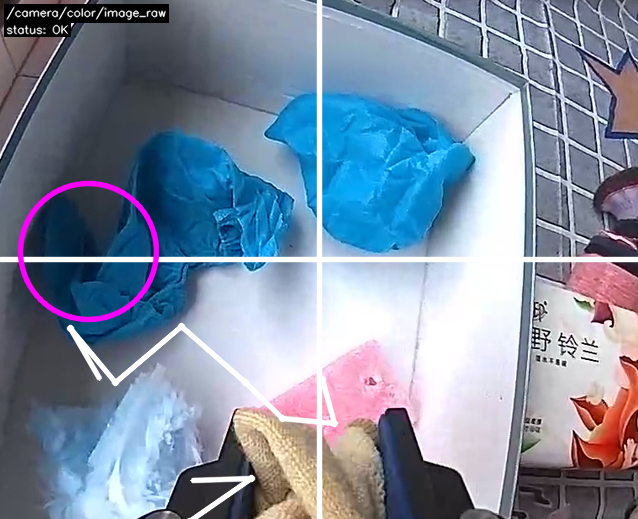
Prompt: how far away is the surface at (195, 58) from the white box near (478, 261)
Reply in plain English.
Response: Just about 17.8 centimetres.

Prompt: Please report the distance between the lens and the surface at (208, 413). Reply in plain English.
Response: It's 23.0 centimetres away.

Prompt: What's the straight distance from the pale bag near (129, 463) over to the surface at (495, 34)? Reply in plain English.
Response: Roughly 40.0 centimetres in a straight line.

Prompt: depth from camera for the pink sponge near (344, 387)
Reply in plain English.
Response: 23.1 centimetres, roughly.

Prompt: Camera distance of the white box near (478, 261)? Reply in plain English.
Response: Roughly 23.4 centimetres from the viewpoint.

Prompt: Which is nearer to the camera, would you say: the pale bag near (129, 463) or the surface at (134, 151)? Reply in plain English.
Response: I'd say the pale bag near (129, 463).

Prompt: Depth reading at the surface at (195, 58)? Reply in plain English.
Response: 25.6 centimetres from the camera.

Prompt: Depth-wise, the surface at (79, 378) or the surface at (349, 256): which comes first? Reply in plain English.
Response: The surface at (79, 378).

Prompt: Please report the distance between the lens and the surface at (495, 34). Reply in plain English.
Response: It's 38.2 centimetres away.

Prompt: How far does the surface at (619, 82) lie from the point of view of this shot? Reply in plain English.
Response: 42.2 centimetres or so.

